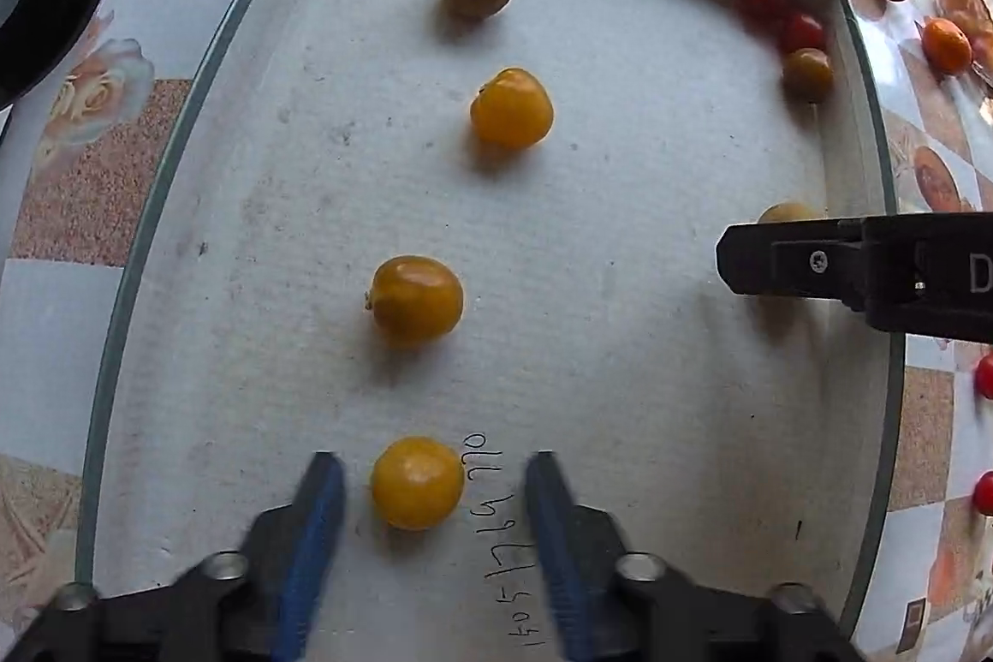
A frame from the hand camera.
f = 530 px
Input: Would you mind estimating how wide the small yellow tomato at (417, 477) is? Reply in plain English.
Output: 21 mm or so.
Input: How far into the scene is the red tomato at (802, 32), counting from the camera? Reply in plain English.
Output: Close to 151 mm.
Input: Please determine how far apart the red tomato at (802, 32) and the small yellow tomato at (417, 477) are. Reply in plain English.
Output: Estimated: 221 mm.
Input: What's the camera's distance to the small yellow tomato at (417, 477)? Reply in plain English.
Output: Roughly 113 mm.
